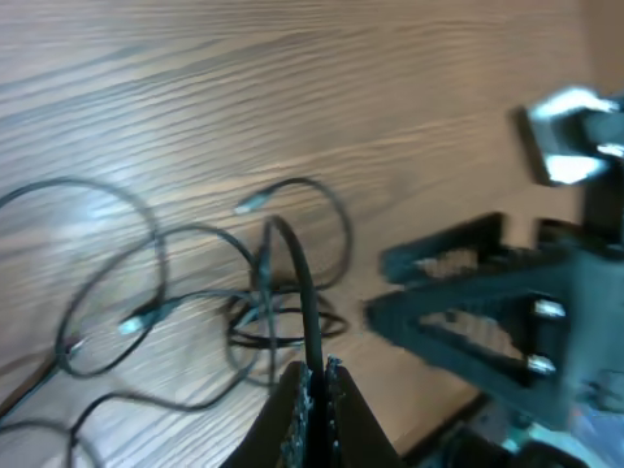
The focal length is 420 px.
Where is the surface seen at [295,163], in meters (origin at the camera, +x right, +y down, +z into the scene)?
(-0.016, -0.070, 0.422)

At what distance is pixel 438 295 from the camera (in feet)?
0.53

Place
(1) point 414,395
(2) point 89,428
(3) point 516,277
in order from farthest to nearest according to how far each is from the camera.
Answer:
(1) point 414,395, (2) point 89,428, (3) point 516,277

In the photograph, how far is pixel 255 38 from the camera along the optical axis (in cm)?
39.9

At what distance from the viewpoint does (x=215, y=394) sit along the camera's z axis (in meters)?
0.38

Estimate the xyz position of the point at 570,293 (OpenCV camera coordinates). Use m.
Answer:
(0.088, 0.020, 0.141)

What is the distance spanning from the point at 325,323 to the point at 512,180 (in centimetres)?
37.6

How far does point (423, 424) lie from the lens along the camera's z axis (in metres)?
0.52

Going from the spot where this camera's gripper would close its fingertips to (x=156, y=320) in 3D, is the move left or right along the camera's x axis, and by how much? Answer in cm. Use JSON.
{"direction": "left", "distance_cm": 12.9}

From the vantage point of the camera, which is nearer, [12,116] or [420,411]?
[12,116]

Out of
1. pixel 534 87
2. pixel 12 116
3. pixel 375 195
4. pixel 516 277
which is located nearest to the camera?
pixel 516 277

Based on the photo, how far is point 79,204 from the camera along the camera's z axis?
1.055ft

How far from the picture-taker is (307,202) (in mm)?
428

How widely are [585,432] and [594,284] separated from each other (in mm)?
1143

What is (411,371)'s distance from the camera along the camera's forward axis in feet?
1.66

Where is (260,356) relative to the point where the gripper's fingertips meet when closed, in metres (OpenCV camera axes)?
(-0.050, 0.082, 0.305)

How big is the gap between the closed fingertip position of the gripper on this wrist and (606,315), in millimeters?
108

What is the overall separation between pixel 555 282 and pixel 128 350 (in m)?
0.31

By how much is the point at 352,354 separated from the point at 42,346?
28.8cm

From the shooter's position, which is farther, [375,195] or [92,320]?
[375,195]

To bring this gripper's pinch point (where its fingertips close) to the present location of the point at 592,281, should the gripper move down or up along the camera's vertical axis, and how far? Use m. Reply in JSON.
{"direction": "up", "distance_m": 0.018}

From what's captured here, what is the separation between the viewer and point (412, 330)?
167 mm

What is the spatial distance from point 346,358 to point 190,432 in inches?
6.77

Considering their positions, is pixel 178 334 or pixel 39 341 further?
pixel 178 334

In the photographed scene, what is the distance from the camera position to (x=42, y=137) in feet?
1.01

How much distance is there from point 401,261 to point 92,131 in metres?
0.25

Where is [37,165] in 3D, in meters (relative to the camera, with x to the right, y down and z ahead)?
(-0.198, -0.049, 0.307)
